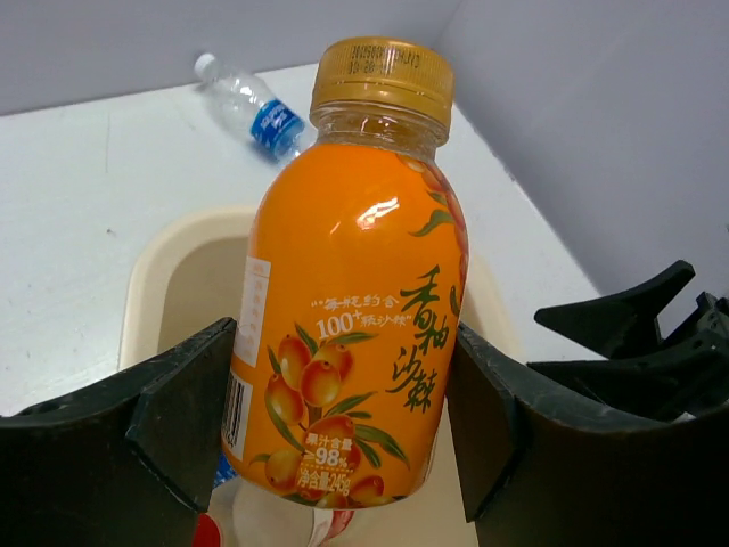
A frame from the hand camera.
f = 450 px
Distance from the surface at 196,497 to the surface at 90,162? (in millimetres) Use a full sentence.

Between the surface at 90,162 and the surface at 196,497, the distance is 492 millimetres.

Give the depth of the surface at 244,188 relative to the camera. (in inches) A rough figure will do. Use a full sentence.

From the lens, the surface at 244,188 is about 22 inches away.

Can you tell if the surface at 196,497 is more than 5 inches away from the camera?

no

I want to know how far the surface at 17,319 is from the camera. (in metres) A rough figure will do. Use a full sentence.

The surface at 17,319 is at a depth of 0.40 metres.

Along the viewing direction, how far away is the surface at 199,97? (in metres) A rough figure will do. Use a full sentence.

The surface at 199,97 lies at roughly 0.58 metres from the camera.

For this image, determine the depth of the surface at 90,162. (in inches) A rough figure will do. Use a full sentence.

The surface at 90,162 appears at a camera distance of 19 inches.

